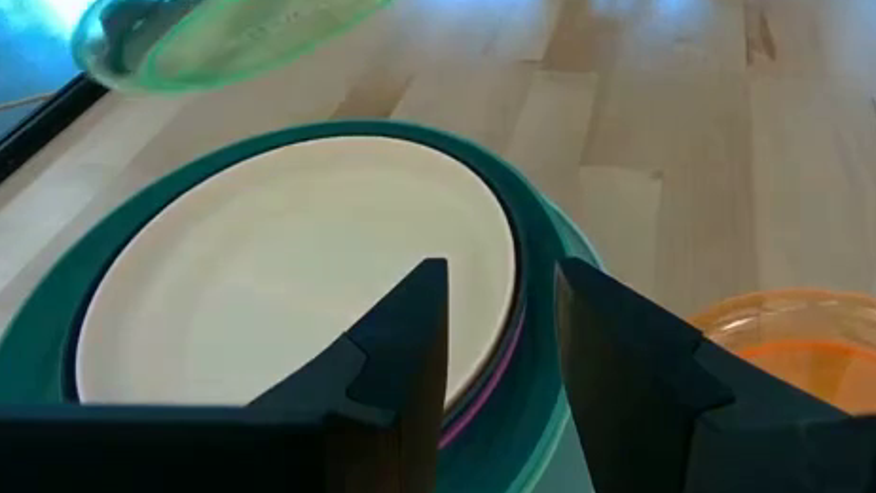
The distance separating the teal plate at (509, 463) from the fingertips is 4 in.
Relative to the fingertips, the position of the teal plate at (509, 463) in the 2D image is lower.
